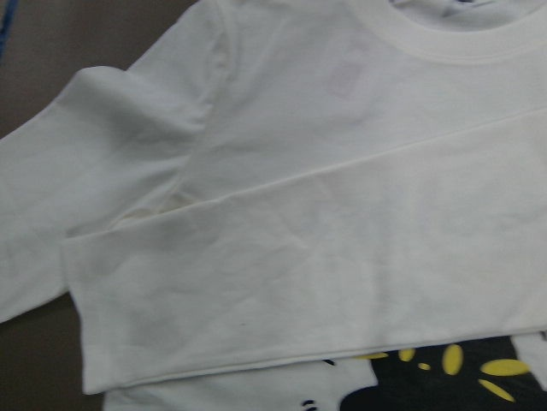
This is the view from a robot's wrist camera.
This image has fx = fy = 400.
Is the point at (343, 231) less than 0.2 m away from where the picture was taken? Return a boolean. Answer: false
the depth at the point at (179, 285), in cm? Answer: 29.3
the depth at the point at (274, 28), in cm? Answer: 32.2
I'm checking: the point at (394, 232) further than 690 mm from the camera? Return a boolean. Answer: false
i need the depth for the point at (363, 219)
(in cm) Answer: 28.8
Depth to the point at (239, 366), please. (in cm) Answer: 27.8
